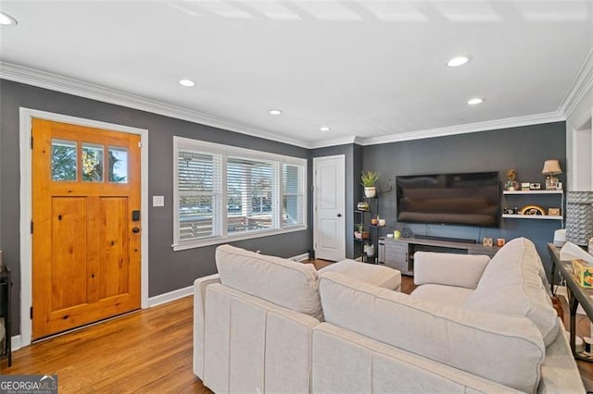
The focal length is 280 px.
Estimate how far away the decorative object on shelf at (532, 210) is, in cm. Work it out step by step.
Opposite edges: (519, 212), (545, 213)
Physical size ≈ 36.1 cm
Apparent size = √((545 - 519)² + (213 - 212)²) = 26 px
Distance = focal length × physical size / apparent size = 280 × 36.1 / 26 = 388.8 cm
